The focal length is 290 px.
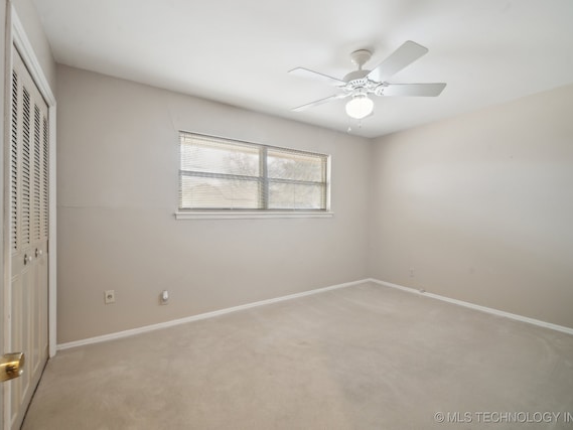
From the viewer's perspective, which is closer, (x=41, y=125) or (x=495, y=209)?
(x=41, y=125)

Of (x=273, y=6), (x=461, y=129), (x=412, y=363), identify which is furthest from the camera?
(x=461, y=129)

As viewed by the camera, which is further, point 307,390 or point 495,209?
point 495,209

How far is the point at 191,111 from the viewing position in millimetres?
3079

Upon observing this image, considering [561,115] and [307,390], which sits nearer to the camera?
[307,390]

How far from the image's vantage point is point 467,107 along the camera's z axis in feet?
10.8

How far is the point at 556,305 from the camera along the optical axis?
281 centimetres

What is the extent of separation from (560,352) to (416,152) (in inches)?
108

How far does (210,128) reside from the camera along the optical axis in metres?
3.21

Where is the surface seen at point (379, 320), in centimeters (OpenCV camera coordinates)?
(100, 114, 305)

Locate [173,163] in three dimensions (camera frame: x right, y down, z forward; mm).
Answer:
(-1160, -529, 2984)

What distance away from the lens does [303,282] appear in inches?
157

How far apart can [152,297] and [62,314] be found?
69 cm

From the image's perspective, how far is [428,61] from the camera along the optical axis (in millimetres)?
2311

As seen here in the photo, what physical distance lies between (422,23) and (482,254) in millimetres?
2714

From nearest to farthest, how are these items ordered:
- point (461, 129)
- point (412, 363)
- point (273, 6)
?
1. point (273, 6)
2. point (412, 363)
3. point (461, 129)

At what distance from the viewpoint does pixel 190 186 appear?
3.16 meters

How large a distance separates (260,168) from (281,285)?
1.55 m

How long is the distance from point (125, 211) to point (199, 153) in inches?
38.5

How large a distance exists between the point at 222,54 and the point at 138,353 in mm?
2522

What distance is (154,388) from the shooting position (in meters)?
1.94

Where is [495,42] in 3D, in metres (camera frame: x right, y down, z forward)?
(1.53, -1.26, 2.05)

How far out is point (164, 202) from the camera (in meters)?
2.94
